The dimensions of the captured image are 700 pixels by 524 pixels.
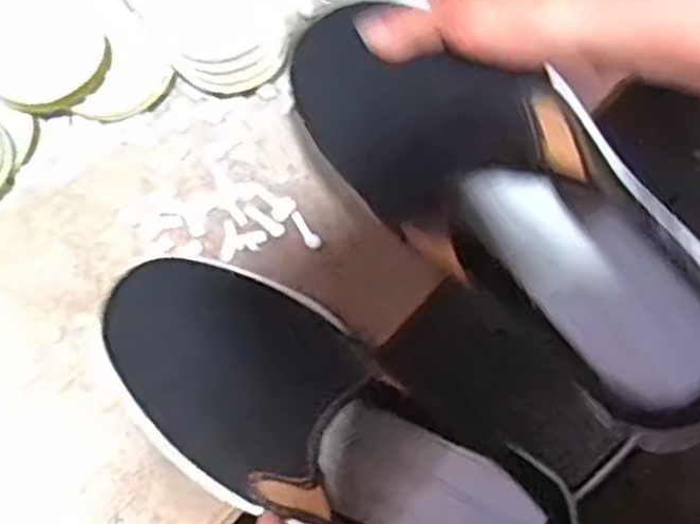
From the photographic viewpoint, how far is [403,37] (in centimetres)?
33.7

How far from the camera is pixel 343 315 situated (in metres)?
0.424

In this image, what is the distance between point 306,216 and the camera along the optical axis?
442 millimetres

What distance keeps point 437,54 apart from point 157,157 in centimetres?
19.8

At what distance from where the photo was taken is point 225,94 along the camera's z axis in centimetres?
47.5

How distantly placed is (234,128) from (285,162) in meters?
0.039

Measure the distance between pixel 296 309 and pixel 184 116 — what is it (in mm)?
150

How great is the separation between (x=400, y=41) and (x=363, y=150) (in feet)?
0.166

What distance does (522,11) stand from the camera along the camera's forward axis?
312mm

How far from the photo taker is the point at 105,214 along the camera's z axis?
0.469m

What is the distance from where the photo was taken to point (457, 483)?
382 mm

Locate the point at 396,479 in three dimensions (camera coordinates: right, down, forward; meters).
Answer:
(0.026, 0.108, 0.386)

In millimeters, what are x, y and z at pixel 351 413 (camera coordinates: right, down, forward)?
(4, 76, 397)

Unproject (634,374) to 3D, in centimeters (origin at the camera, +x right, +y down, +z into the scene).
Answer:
(11.6, 4.6, 29.6)

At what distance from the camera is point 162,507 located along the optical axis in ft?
1.367

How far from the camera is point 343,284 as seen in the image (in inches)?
16.93
